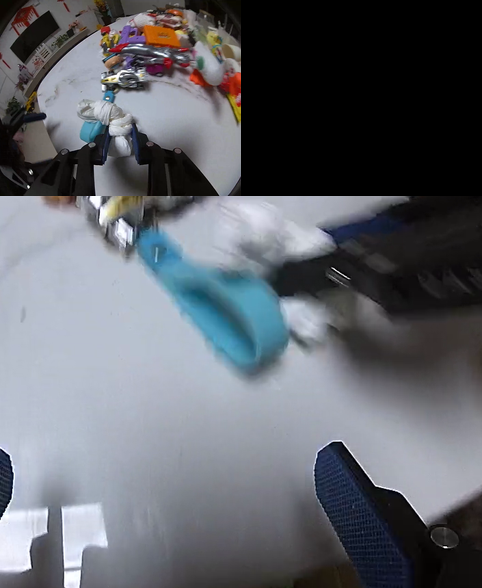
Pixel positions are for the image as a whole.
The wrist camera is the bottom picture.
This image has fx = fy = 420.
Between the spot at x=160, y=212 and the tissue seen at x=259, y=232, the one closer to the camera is the tissue seen at x=259, y=232.
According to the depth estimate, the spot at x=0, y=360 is 6.2 inches from the camera.
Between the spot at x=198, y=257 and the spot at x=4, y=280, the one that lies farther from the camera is the spot at x=198, y=257.
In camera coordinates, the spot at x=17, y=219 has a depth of 7.5 inches.
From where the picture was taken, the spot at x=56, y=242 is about 7.5 inches away.
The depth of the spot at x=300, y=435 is 6.9 inches.
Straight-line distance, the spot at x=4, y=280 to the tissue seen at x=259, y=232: 4.8 inches.
